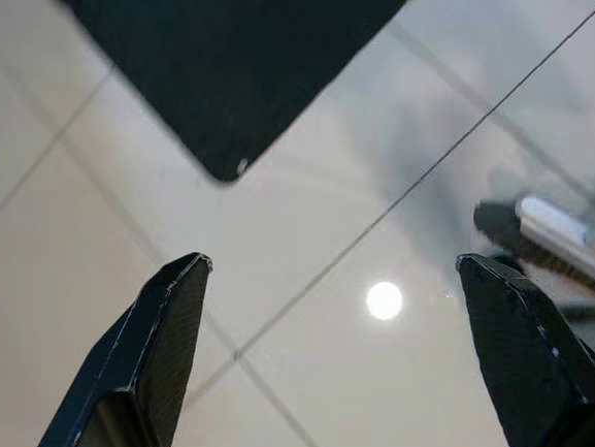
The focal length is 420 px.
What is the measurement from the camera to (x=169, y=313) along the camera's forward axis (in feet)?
0.275

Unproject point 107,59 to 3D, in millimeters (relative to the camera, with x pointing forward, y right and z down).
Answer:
(871, -401, -347)

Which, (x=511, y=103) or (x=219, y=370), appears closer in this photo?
(x=511, y=103)

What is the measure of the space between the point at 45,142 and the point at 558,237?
0.990 m

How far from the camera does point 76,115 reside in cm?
88.1

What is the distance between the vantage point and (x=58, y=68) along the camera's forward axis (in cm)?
90.5

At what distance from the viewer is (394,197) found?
0.671m

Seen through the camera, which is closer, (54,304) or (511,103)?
(511,103)

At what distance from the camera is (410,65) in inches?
26.56

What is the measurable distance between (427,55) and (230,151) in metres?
0.378

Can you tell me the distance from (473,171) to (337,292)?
29.1 centimetres

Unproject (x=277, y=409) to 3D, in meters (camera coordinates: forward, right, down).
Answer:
(0.718, -0.034, 0.317)

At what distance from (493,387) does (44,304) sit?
0.954 m

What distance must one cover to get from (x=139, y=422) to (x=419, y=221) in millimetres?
628

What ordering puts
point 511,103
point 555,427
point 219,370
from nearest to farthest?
point 555,427, point 511,103, point 219,370

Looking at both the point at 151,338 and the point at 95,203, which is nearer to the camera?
the point at 151,338

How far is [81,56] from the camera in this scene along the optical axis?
892mm

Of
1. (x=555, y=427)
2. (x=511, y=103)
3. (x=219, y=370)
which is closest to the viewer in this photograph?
(x=555, y=427)

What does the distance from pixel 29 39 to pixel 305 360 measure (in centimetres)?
92.5

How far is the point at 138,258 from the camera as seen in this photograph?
80.7cm

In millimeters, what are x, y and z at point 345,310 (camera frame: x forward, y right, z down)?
(688, 79, 142)

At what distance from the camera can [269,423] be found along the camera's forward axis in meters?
0.720

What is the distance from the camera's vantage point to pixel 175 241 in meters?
0.787
